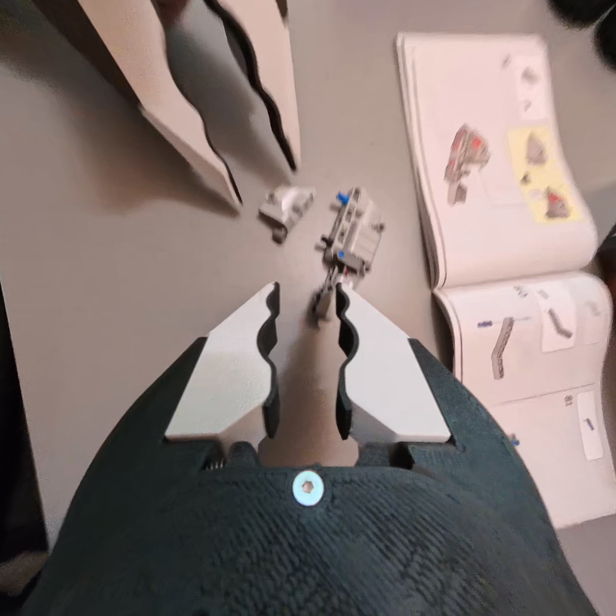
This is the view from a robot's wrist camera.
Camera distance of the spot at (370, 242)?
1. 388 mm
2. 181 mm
2

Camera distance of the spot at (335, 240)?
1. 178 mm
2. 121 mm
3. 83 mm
1

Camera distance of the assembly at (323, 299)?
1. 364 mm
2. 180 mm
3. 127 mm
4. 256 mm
2

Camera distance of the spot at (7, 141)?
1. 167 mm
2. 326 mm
1

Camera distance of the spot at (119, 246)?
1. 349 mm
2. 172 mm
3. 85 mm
2

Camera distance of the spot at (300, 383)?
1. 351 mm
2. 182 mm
2

